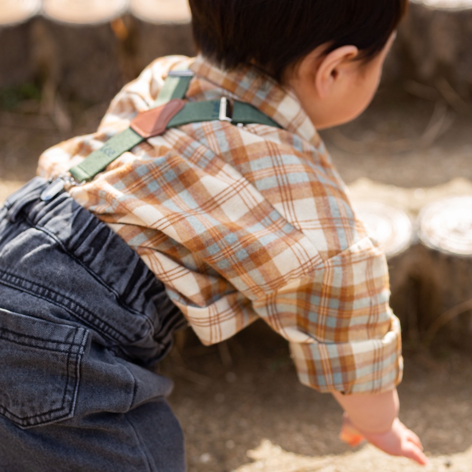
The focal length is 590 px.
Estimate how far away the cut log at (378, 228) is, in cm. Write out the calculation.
Edges: (356, 201), (391, 257)
True size ≈ 17.2 cm
Apparent size = √((391 − 356)² + (257 − 201)²) = 66 px
Depth = focal length × true size ÷ apparent size = 590 × 17.2 ÷ 66 = 153.8 cm
